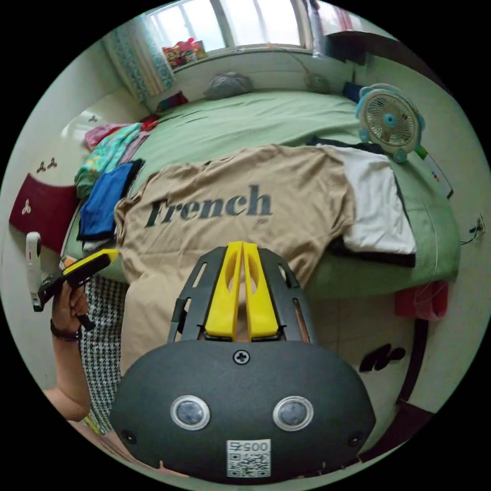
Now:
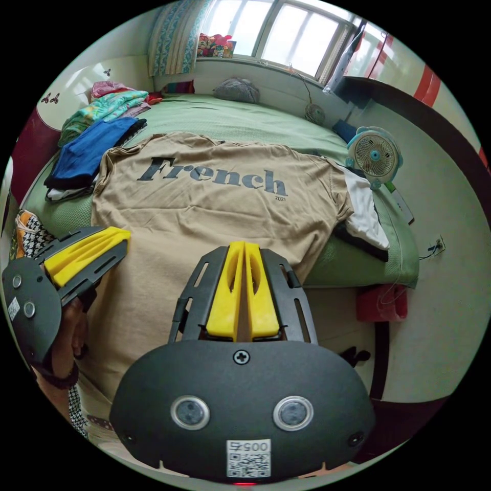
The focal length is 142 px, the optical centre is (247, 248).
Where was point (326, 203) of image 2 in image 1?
[319, 214]
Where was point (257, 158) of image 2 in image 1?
[242, 172]
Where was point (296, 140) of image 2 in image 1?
[293, 126]
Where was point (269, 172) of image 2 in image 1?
[255, 186]
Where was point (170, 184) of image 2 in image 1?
[166, 229]
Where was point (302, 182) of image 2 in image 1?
[293, 188]
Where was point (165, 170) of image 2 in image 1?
[163, 213]
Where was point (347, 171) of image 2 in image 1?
[355, 153]
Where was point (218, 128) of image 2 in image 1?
[206, 145]
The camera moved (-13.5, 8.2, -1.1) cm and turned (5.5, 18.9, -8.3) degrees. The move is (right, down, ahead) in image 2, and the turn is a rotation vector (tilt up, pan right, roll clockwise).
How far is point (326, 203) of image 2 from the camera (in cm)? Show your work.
Same point in image 1: (319, 214)
Lens distortion: too large to triangulate
Depth ≈ 30.7 cm
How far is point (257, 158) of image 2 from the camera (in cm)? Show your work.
Same point in image 1: (242, 172)
Lens distortion: too large to triangulate
Depth ≈ 36.6 cm
